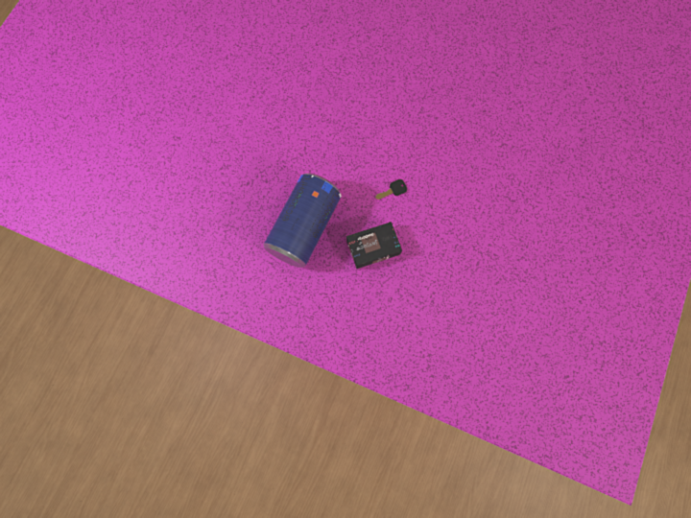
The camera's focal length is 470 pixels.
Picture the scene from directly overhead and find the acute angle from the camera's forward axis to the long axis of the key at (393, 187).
63 degrees
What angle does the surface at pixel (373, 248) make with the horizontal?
0 degrees
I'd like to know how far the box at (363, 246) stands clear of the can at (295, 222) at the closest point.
3.2 cm
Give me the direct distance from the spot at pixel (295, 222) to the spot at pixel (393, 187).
17.3 cm
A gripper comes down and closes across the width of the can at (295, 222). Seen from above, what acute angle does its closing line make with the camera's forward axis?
64 degrees
